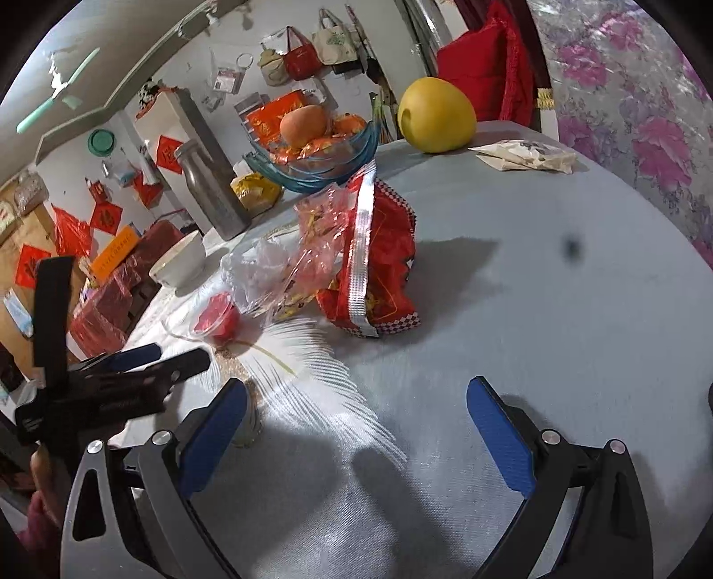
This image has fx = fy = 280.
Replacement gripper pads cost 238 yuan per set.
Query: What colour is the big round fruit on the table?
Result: Yellow.
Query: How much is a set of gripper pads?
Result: A set of gripper pads costs 238 yuan.
Query: In terms of distance to the camera, which is greater: the red snack bag located at (374, 263) or point (475, 199)? Answer in a sentence.
Result: Point (475, 199) is further away.
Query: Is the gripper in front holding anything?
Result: No, its jaws are open and empty.
Query: Between point (285, 336) and the flat pale packet located at (526, 156), which is at greater depth? Answer in a sentence.
Result: The flat pale packet located at (526, 156) is the farther one.
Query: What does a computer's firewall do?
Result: It filters network traffic to block unwanted connections.
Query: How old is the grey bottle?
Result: Can't tell from the photo.
Query: What's the 3D distance point (285, 336) to the red snack bag located at (374, 263)? Tell me briefly.
Result: Looks like 9.3 cm.
